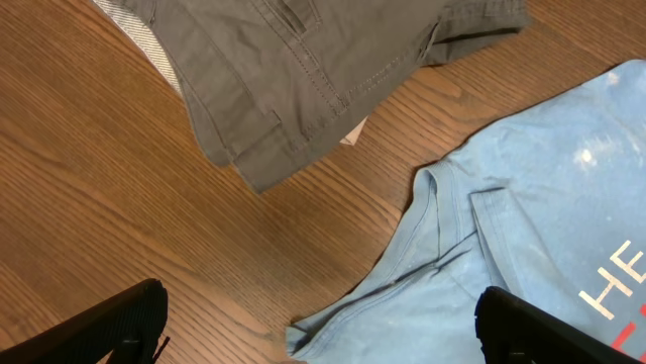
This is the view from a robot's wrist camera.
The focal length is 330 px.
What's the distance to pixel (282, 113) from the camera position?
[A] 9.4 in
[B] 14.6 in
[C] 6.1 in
A
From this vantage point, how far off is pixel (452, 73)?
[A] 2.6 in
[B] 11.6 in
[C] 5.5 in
B
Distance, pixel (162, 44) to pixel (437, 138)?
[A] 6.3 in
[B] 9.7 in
B
